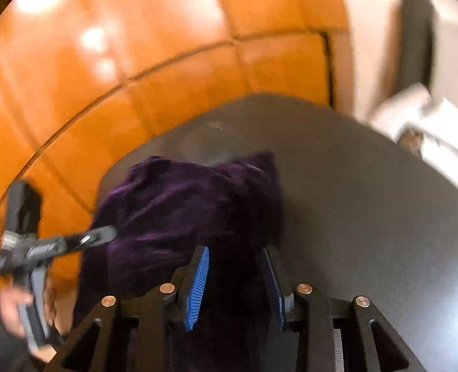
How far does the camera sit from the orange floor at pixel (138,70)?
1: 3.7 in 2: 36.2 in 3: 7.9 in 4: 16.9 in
4
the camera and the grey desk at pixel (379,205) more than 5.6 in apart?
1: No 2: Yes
2
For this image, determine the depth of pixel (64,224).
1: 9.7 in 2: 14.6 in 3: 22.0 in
3
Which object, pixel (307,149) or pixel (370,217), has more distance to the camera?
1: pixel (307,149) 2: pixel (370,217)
1
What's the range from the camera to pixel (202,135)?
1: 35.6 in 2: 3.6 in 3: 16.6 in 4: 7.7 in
3
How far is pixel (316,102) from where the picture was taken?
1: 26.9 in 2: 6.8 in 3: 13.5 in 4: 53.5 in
1
